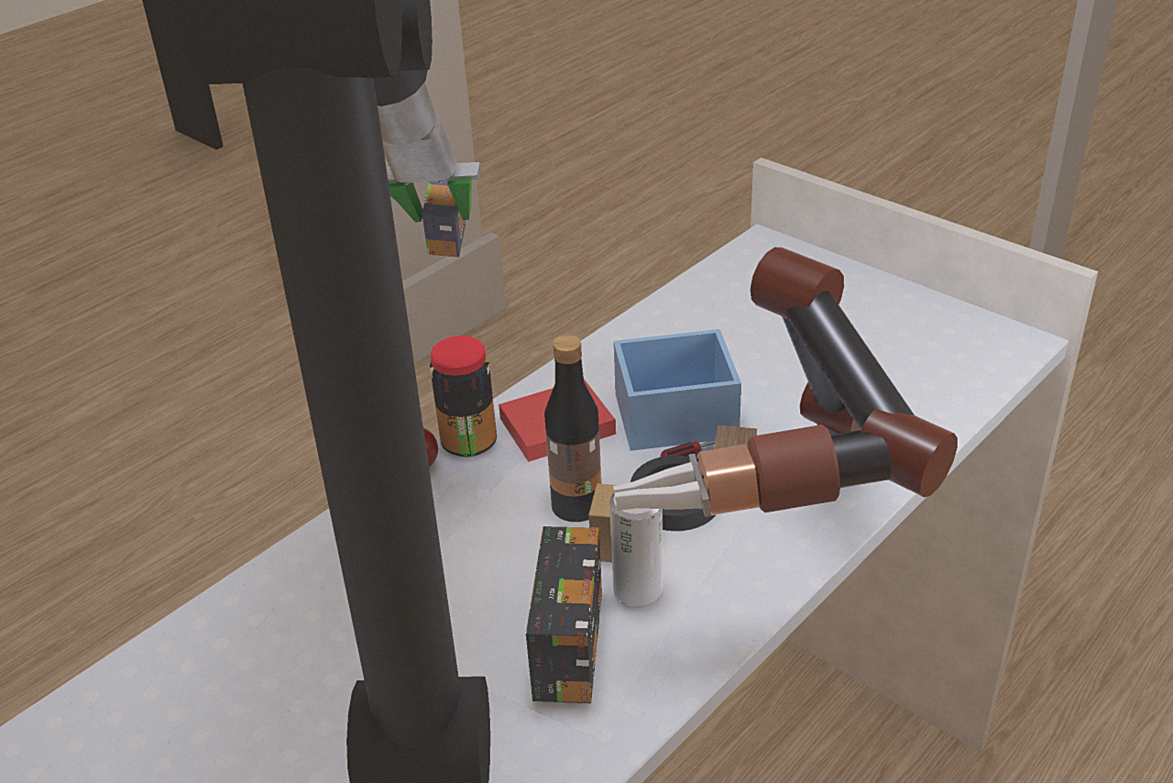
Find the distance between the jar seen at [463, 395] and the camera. Approximately 4.9 feet
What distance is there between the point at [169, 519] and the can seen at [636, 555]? Approximately 5.9 feet
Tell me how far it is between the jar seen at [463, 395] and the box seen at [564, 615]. Approximately 1.2 feet
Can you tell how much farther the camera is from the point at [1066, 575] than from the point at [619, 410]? Approximately 3.1 feet
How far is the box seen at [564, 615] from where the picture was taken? Approximately 4.0 feet
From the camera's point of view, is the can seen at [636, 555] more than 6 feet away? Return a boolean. False
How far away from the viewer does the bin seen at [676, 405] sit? Approximately 5.0 feet
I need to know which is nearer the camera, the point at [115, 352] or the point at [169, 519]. The point at [169, 519]
